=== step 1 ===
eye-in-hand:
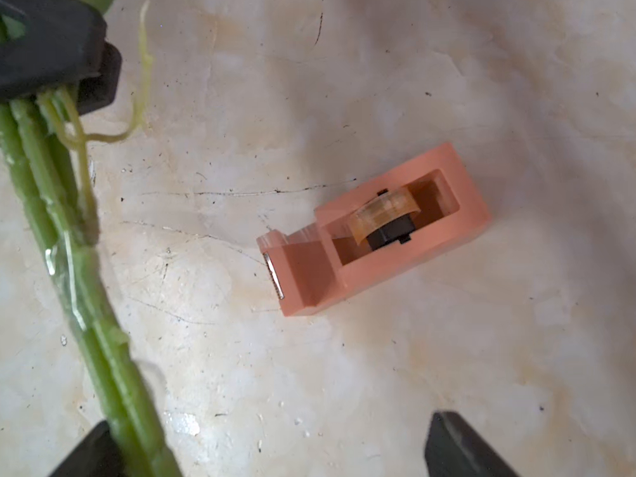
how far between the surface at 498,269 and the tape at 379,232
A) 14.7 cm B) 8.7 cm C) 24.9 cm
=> B
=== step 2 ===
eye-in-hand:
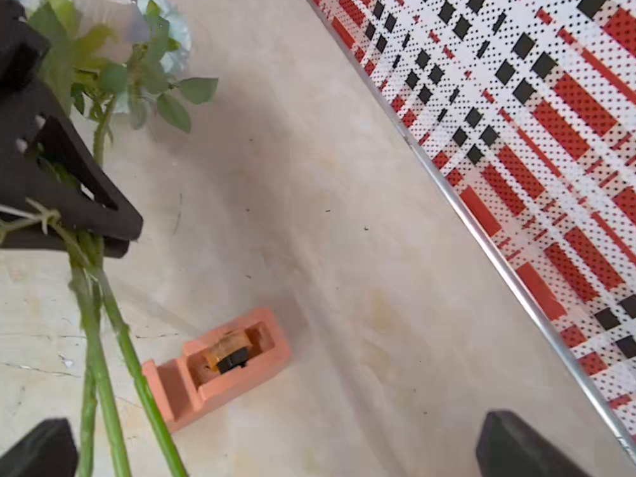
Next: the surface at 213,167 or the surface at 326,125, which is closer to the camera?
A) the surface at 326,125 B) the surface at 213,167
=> B
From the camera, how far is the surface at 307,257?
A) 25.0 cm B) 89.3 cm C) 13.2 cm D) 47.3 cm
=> D
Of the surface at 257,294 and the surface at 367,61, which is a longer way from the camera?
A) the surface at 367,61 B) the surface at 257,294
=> A
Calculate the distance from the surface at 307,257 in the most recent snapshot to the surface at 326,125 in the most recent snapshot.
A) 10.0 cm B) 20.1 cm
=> B
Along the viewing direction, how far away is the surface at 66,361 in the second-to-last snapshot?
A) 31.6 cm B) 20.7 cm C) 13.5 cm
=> A
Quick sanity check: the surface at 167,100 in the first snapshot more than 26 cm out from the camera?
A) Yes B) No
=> A
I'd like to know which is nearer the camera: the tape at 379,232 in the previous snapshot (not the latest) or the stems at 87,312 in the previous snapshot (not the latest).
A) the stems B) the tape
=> A
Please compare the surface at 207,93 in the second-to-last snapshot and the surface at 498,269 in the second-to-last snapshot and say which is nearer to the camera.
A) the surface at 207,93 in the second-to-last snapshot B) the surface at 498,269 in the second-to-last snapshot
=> B
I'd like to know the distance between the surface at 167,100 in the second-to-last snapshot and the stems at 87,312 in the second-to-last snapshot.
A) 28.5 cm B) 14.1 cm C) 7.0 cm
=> A
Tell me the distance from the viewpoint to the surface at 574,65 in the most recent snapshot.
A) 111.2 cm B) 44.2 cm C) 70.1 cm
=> B
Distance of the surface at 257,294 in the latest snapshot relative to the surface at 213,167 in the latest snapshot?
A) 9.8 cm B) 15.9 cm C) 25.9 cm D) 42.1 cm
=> B
